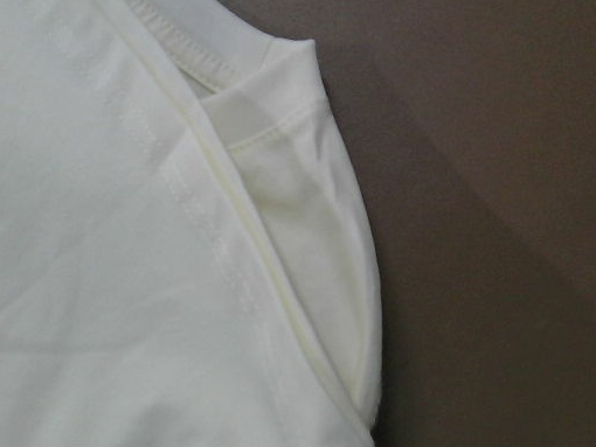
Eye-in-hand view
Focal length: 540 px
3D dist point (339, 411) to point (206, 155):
10.4 cm
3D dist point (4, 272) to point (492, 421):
18.1 cm
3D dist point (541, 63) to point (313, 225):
10.0 cm
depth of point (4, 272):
19.3 cm
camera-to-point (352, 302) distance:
19.6 cm
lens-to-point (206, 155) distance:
20.2 cm
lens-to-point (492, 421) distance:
19.0 cm
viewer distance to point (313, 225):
20.0 cm
